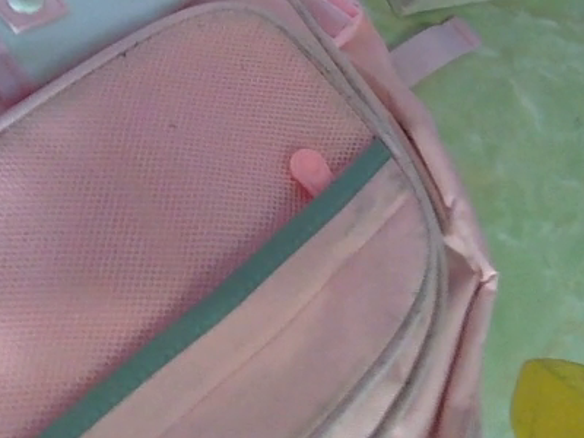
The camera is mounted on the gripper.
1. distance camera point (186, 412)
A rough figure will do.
~20 centimetres
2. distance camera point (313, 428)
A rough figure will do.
~21 centimetres
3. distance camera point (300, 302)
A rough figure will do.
~22 centimetres
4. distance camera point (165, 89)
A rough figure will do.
~21 centimetres
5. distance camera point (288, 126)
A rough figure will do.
~23 centimetres
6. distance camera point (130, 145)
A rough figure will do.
~21 centimetres
